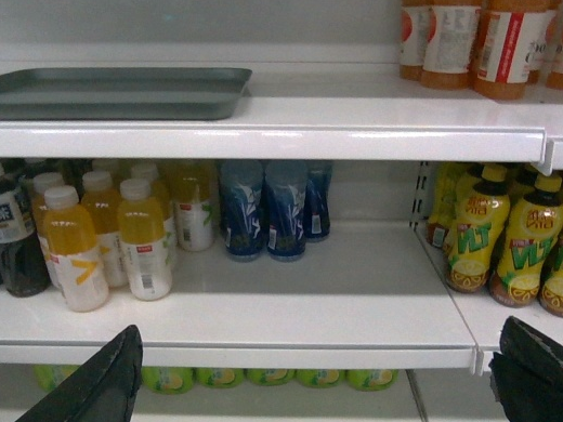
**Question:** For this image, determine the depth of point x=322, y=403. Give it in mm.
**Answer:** approx. 801 mm

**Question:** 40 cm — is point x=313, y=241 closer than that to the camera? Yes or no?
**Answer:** no

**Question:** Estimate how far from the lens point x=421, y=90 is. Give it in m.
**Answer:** approx. 0.626 m

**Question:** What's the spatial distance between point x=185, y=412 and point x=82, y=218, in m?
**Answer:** approx. 0.420 m

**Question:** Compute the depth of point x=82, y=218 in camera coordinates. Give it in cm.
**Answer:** approx. 59.4 cm

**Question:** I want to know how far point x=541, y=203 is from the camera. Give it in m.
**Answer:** approx. 0.590 m

